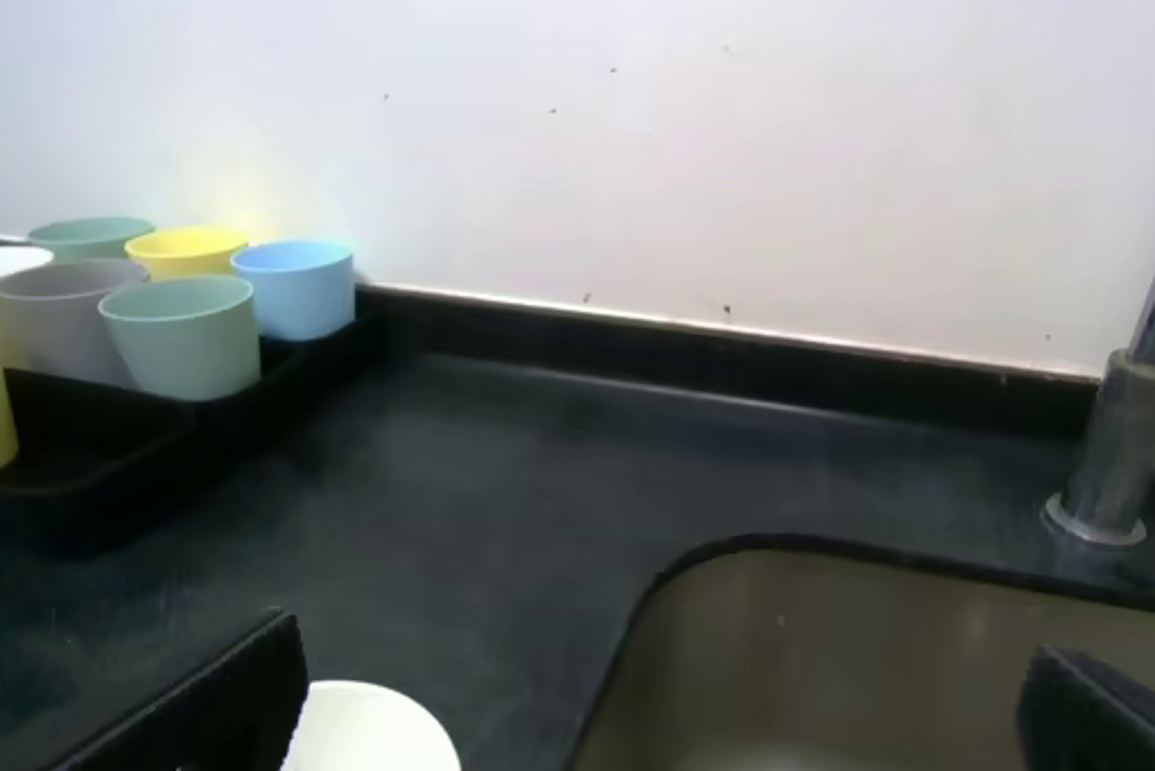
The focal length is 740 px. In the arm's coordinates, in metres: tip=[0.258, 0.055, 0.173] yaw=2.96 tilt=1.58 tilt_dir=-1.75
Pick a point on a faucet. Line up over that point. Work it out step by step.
Faucet: at (1149, 442)
Spot straight below the gripper: below the image
Offset right in the image ≈ 0.229 m
Offset up in the image ≈ 0.236 m
Image right, in the arm's axes = (cos(yaw), sin(yaw)) = (cos(2.96), sin(2.96)) = (-0.984, 0.181)
Image up, in the arm's axes = (-sin(yaw), cos(yaw)) = (-0.181, -0.984)
Move = offset right × image right + offset up × image up = 0.229 × (-0.984, 0.181) + 0.236 × (-0.181, -0.984) = (-0.268, -0.191) m
New position = tip + move = (0.258, 0.055) + (-0.268, -0.191) = (-0.010, -0.136) m
Length of the move = √((-0.268)² + (-0.191)²) = 0.329 m
Lined up before the move (within 0.02 m)? 0.329 ≥ 0.02, so no
